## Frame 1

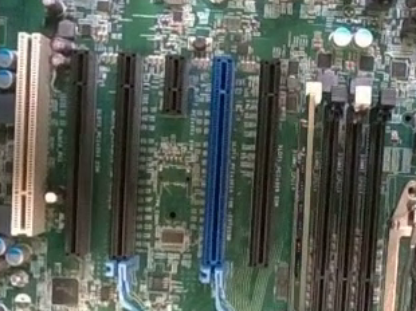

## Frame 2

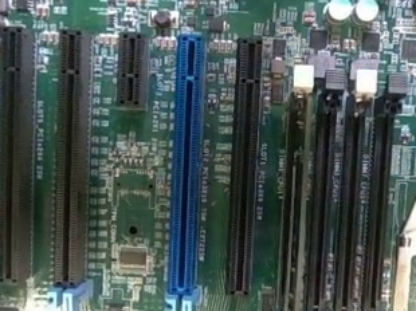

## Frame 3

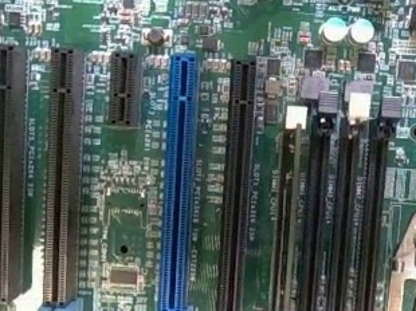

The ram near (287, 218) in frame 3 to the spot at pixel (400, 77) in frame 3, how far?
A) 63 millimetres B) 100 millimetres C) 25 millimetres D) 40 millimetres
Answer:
A)
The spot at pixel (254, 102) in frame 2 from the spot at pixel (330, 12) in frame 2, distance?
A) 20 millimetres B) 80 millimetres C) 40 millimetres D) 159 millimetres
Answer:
C)
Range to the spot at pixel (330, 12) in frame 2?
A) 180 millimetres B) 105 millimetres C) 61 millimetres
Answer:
A)
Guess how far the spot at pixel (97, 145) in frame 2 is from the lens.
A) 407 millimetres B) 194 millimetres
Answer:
B)
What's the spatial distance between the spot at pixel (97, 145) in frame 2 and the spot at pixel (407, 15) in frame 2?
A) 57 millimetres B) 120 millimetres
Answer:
B)
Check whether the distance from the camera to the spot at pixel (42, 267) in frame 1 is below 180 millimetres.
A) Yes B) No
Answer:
B)
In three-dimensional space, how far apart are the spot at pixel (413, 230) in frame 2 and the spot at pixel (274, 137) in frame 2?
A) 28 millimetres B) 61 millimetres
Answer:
B)
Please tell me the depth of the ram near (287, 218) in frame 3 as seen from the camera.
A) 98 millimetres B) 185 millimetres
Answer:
B)
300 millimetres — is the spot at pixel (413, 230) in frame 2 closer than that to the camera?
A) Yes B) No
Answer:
A)
